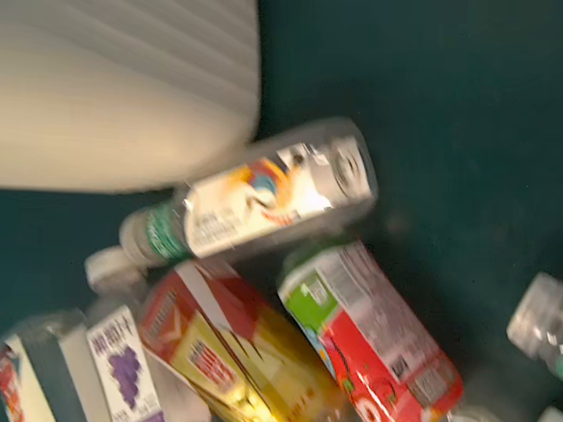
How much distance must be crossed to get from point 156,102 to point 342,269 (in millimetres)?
142

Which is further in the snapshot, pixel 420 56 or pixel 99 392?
pixel 99 392

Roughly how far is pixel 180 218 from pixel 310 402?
153mm

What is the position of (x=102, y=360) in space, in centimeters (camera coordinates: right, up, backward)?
(-12.8, -10.5, -42.9)

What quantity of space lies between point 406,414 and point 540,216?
14.0 cm

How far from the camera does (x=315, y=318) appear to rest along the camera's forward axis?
0.318 meters

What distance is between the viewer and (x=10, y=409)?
0.440 metres

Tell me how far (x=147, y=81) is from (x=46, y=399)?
24.5 centimetres

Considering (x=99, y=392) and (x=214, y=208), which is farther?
(x=99, y=392)

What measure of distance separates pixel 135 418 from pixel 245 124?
0.705ft

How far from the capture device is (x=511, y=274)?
12.26 inches

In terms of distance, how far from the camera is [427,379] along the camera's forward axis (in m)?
0.294

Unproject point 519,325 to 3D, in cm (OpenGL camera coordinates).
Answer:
(13.3, -5.9, -26.9)

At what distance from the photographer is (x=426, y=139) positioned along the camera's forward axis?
35.0cm

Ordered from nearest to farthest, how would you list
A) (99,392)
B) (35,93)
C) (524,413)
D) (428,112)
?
(35,93) < (524,413) < (428,112) < (99,392)

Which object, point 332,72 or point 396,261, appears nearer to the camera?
point 396,261

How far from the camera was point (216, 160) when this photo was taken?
15.64 inches

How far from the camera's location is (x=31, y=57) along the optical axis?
10.37 inches

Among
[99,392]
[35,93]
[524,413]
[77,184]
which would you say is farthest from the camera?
[99,392]

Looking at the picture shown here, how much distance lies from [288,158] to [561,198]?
0.171m

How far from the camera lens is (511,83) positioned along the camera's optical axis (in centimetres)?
32.2

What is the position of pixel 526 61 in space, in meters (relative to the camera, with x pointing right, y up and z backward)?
(0.160, 0.091, -0.318)

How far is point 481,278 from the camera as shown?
12.65 inches
